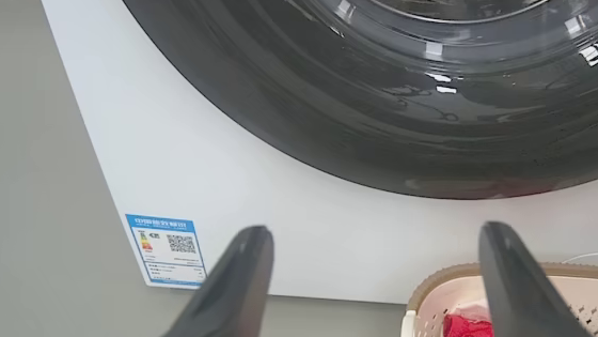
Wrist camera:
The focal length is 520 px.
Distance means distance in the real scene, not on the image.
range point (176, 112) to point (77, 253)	30.9 cm
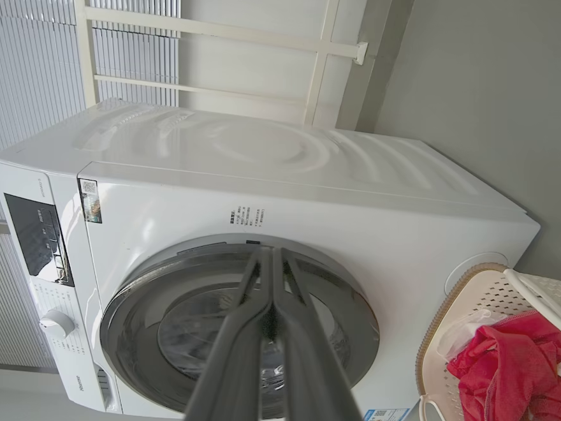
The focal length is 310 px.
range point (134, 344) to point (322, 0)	133.6 cm
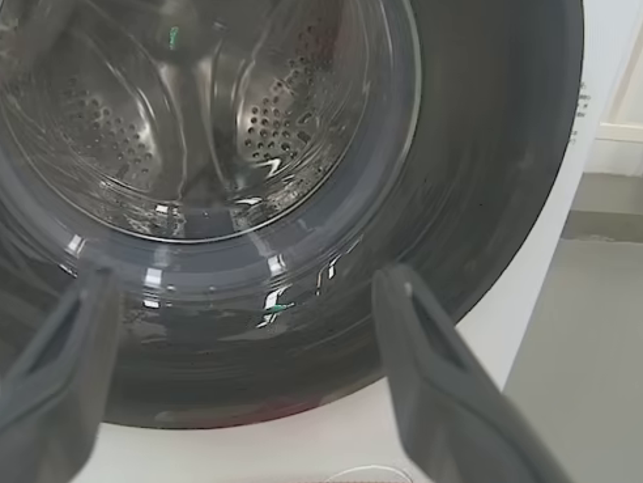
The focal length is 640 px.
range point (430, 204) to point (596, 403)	71.4 cm
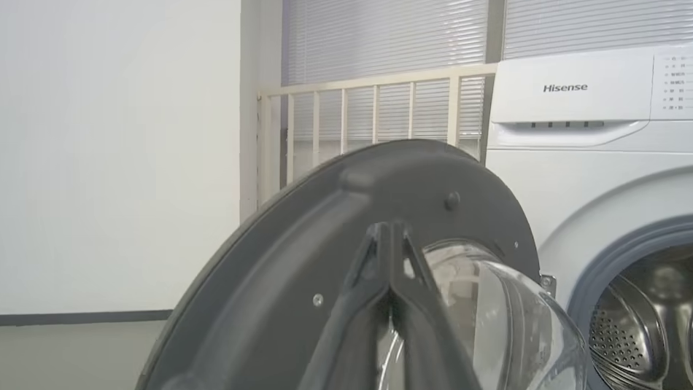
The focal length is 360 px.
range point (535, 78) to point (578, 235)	24.2 cm
